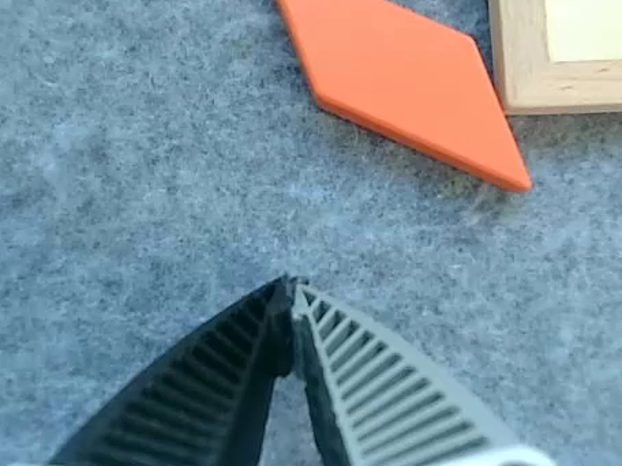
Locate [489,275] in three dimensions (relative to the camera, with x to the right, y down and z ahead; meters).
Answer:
(0.038, 0.009, 0.130)

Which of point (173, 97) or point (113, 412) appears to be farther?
point (173, 97)

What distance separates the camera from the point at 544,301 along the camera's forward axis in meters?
0.13

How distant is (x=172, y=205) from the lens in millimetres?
134

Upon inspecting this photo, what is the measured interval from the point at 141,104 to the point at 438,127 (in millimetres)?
65

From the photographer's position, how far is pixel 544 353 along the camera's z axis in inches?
5.08

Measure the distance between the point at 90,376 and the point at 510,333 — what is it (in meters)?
0.09

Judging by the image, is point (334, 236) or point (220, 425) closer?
point (220, 425)

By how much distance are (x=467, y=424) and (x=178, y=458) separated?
3.7 cm

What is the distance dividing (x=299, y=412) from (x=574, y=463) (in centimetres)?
5.7

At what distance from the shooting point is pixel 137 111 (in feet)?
0.44

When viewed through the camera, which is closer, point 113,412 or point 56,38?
point 113,412

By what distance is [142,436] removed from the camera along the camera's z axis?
0.08m

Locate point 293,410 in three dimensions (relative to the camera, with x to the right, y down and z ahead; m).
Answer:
(-0.004, 0.037, 0.131)

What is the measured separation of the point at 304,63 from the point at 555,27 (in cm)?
5.5

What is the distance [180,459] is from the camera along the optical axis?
0.08 m

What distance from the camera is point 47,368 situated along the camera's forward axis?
13.4 cm

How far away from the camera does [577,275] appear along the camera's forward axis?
0.13 metres

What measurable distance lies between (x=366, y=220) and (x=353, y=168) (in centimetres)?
1.2

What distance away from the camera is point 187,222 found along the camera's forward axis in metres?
0.13

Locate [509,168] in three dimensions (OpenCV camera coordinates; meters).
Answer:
(0.040, -0.013, 0.122)
